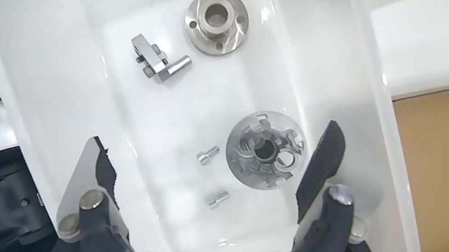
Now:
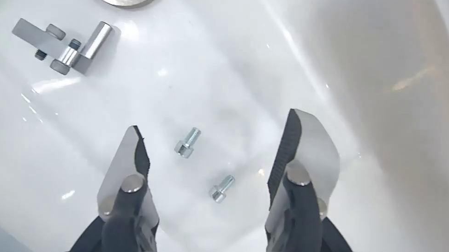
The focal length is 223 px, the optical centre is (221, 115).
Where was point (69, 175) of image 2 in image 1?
[111, 148]
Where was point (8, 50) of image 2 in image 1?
[115, 48]
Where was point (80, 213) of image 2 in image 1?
hidden
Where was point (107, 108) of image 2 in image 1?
[162, 111]
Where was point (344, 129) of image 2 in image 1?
hidden
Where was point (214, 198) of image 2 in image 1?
[209, 205]
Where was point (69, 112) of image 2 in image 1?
[135, 103]
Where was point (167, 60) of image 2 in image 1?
[216, 94]
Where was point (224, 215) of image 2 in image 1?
[210, 223]
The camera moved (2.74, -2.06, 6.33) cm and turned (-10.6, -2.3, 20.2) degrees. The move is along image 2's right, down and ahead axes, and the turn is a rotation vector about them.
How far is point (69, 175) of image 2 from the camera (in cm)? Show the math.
Same point in image 1: (111, 148)
Lens distortion: small
Corrected for the turn = (111, 148) rotated by (10.6, 2.3, -20.2) degrees = (135, 140)
Disparity in x = 135 − 69 = 66 px
Pixels from centre = 135 − 221 = -86 px
Depth = (focal length × move right − pixels from centre × move ahead) ÷ disparity = (223 × 2.74 − (-86) × 6.33) ÷ 66 = (611.02 − (-544.38)) ÷ 66 = 1155.4 ÷ 66 = 17.5 cm
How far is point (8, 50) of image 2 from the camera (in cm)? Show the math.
Same point in image 1: (115, 48)
Lens distortion: too large to triangulate
Depth ≈ 14.6 cm
